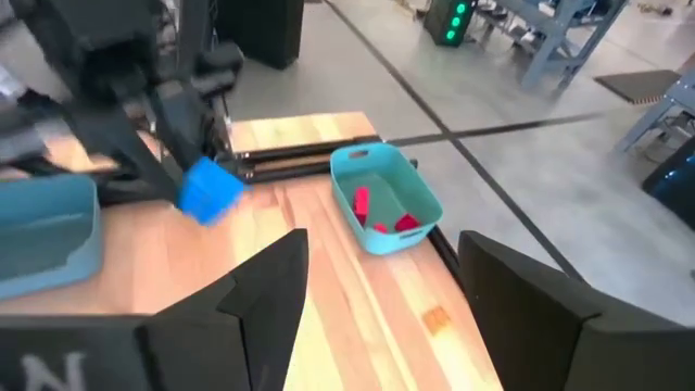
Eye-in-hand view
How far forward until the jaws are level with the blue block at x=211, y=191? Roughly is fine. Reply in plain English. Along the tool axis, the blue block at x=211, y=191 sits beyond the tool tip by 0.11m.
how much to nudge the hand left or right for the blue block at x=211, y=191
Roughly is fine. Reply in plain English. To line the gripper up with the blue block at x=211, y=191, it needs to move 0.10m to the left.
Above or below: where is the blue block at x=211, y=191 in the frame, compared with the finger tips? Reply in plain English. In the frame, the blue block at x=211, y=191 is above the finger tips.
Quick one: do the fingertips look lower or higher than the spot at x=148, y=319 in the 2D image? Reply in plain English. In the 2D image, the fingertips appear higher than the spot at x=148, y=319.
